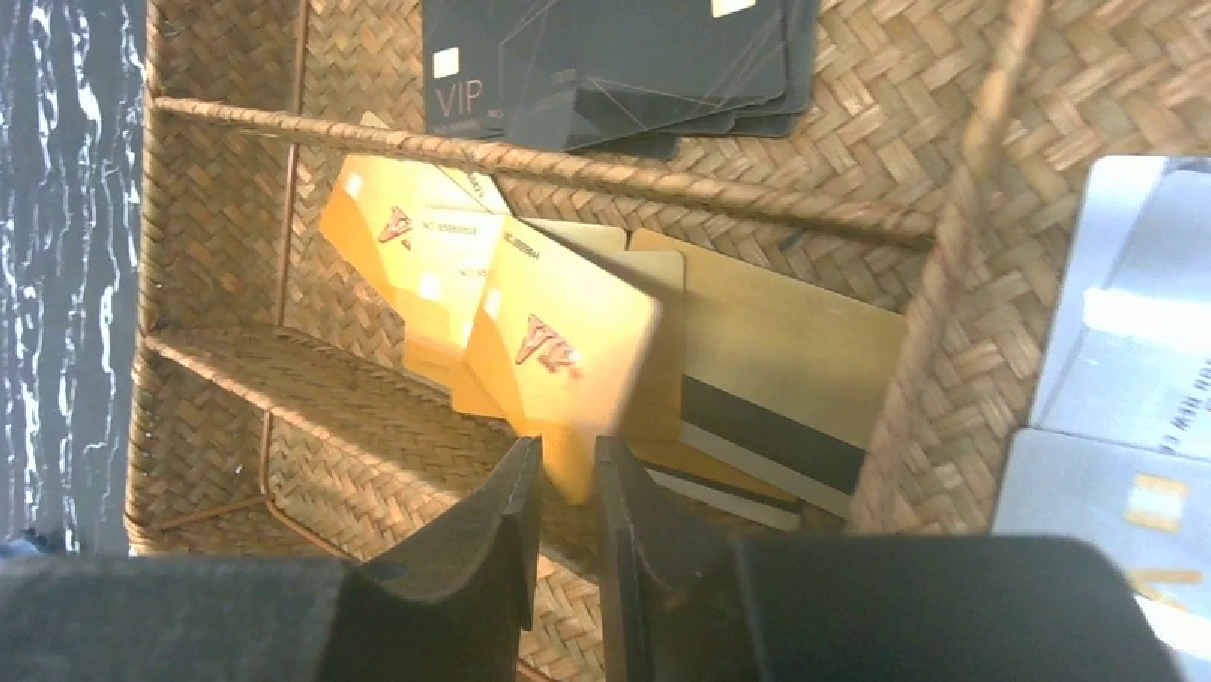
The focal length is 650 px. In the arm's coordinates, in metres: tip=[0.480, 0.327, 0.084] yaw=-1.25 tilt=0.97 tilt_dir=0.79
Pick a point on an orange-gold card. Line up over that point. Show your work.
Orange-gold card: pixel (563, 322)
Where the gripper would land: (643, 419)
Offset right in the image ≈ -0.015 m
Offset up in the image ≈ 0.028 m
Image right, in the arm's axes = (cos(yaw), sin(yaw)) = (cos(-1.25), sin(-1.25)) = (0.315, -0.949)
Image up, in the arm's axes = (-sin(yaw), cos(yaw)) = (0.949, 0.315)
Move = offset right × image right + offset up × image up = -0.015 × (0.315, -0.949) + 0.028 × (0.949, 0.315) = (0.022, 0.023) m
Target = tip + move = (0.480, 0.327) + (0.022, 0.023) = (0.502, 0.350) m
Length of the move = √(0.022² + 0.023²) = 0.032 m
Already lined up (within 0.02 m)? 0.032 ≥ 0.02, so no
